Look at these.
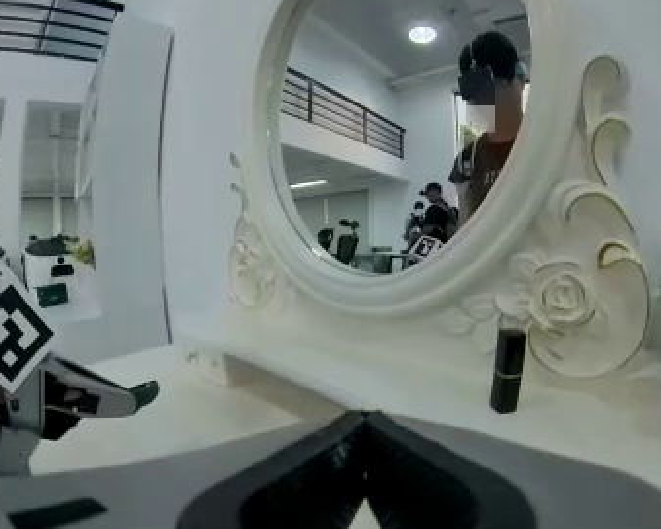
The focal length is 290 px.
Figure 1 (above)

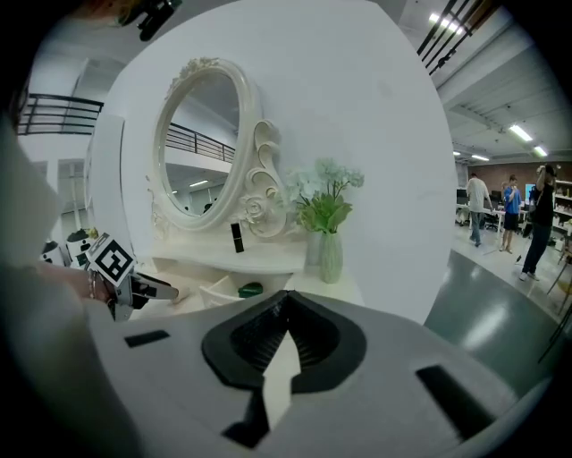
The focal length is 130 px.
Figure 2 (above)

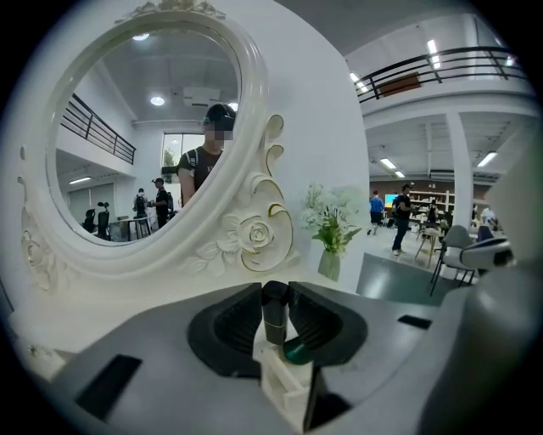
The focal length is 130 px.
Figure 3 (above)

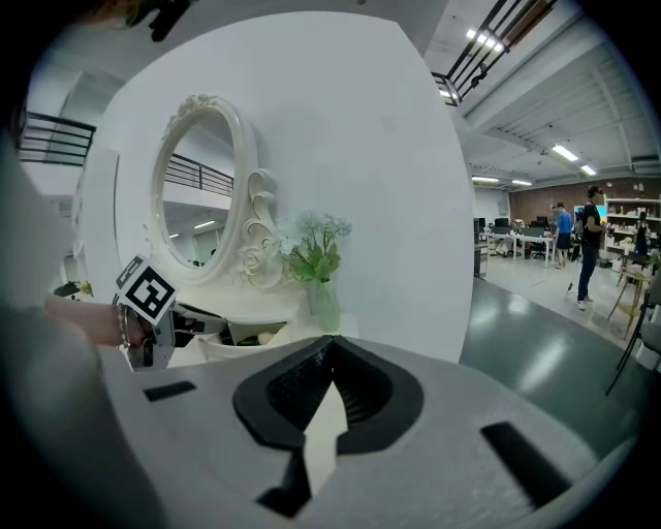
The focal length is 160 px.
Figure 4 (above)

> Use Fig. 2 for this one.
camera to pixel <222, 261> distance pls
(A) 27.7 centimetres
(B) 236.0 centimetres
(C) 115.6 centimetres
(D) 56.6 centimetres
A
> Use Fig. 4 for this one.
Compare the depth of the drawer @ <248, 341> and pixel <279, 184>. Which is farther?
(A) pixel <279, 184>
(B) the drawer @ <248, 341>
A
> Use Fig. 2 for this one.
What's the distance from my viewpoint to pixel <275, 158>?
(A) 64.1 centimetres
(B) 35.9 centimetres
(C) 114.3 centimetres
B
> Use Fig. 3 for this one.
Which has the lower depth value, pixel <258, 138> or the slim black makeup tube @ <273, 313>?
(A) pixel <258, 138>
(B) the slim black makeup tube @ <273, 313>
B
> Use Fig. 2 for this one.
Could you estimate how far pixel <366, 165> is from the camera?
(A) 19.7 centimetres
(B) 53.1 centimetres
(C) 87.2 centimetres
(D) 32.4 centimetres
D
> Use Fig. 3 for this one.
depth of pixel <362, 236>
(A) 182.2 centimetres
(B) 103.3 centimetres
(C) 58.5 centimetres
C
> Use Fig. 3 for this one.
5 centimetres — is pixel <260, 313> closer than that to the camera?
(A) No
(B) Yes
A
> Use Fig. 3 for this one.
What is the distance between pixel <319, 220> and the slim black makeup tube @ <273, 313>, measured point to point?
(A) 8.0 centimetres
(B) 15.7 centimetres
B
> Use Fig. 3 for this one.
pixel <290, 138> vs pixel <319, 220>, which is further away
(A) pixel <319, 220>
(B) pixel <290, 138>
B
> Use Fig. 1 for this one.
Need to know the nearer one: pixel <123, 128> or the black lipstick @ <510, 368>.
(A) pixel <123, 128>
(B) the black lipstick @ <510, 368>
B
